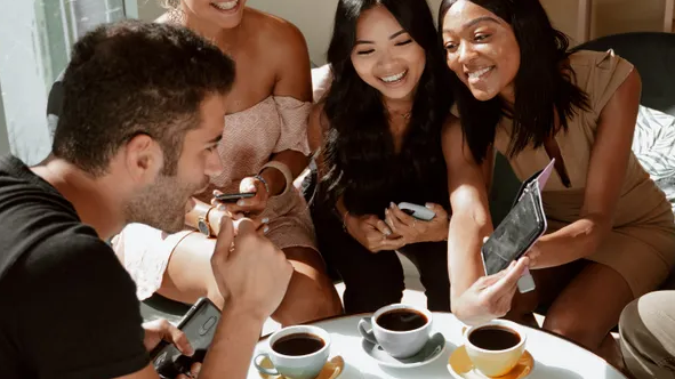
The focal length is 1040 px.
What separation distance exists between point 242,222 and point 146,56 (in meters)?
0.27

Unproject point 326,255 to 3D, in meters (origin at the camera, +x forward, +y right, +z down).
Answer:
(2.60, -0.03, 0.16)

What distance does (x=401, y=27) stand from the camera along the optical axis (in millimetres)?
2293

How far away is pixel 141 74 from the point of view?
1419mm

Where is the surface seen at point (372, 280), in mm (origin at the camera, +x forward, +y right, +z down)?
(2509, 86, 219)

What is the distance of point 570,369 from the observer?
1.75 meters

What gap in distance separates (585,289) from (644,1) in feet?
4.41

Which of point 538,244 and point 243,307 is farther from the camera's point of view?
point 538,244

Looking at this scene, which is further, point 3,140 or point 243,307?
point 3,140

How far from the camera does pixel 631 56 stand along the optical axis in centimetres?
286

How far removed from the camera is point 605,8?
329 centimetres

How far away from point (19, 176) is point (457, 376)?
775mm

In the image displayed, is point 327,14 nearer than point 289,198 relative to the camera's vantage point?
No

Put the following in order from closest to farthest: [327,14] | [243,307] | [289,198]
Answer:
[243,307] < [289,198] < [327,14]

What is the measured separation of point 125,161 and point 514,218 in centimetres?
72

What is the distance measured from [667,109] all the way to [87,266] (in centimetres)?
201

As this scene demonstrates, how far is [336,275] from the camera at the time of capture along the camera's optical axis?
2642 millimetres

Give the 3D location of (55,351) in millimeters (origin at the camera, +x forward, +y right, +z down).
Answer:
(1189, -313, 180)

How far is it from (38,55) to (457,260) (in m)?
1.57

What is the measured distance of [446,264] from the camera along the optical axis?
2.48 metres

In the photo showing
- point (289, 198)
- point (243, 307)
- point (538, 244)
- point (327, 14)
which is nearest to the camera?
point (243, 307)

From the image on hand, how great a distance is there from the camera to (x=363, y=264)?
8.28 feet

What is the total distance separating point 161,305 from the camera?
7.92 feet
